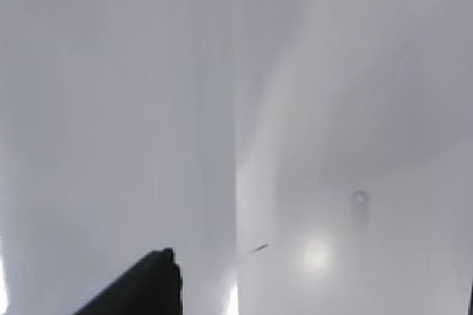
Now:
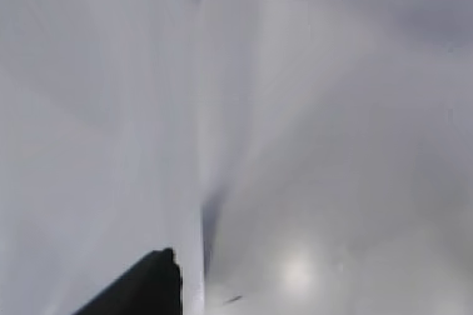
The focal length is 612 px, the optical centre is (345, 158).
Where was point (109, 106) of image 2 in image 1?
[157, 93]
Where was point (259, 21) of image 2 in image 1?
[284, 7]
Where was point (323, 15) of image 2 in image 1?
[335, 1]
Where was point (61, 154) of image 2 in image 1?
[115, 135]
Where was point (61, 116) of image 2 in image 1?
[117, 102]
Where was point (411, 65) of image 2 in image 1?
[407, 41]
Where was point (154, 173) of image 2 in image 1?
[193, 152]
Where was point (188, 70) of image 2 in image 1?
[223, 61]
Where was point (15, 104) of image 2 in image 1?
[79, 91]
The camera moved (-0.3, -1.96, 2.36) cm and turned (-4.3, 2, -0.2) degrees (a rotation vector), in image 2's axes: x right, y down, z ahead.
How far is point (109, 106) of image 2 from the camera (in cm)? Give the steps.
Match in image 1: (157, 93)
Lens distortion: small
Corrected for the turn = (157, 93) rotated by (4.3, -2, 0.2) degrees = (131, 44)
Disparity in y = 44 - 106 = -62 px
Pixels from centre = 44 - 158 = -114 px
Depth = (focal length * move down - pixels from centre * move ahead) / disparity = (612 * (-1.96) - (-114) * 2.36) / (-62) = (-1199.52 - (-269.04)) / (-62) = -930.48 / (-62) = 15.0 cm
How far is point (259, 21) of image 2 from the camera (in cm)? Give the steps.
Match in image 1: (284, 7)
Lens distortion: small
Corrected for the turn = (284, 7) rotated by (4.3, -2, 0.2) degrees = (261, -44)
Disparity in y = -44 - 21 = -65 px
Pixels from centre = -44 - 158 = -202 px
Depth = (focal length * move down - pixels from centre * move ahead) / disparity = (612 * (-1.96) - (-202) * 2.36) / (-65) = (-1199.52 - (-476.72)) / (-65) = -722.8 / (-65) = 11.1 cm
